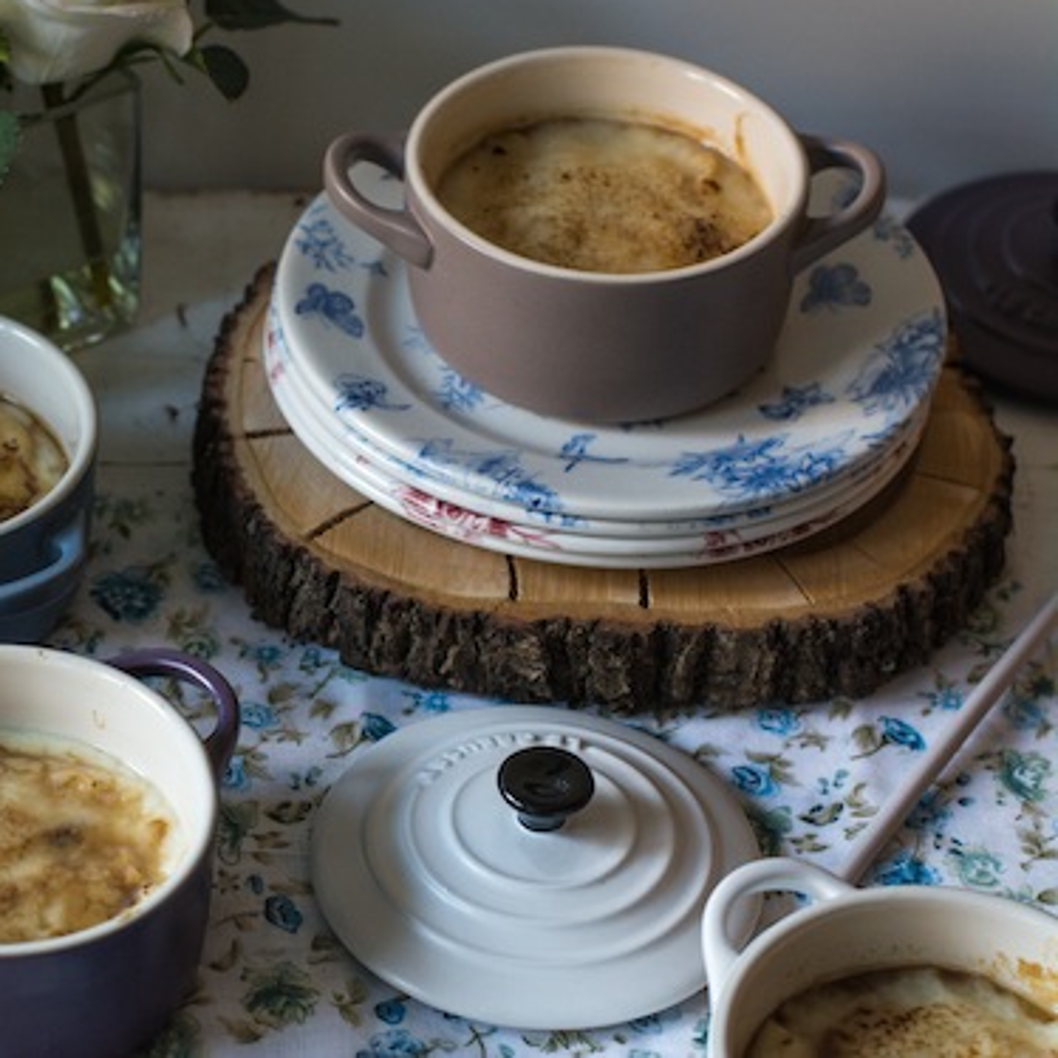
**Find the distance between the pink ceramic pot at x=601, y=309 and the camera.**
approximately 89.4 cm

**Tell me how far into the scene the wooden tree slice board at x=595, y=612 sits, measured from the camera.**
approximately 90.7 cm

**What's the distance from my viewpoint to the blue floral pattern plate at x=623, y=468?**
approximately 91.2 cm

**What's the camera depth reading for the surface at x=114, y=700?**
approximately 85.9 cm

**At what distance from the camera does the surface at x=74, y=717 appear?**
approximately 86.8 cm

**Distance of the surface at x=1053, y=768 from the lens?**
approximately 90.9 cm

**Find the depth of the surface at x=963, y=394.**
approximately 97.6 cm

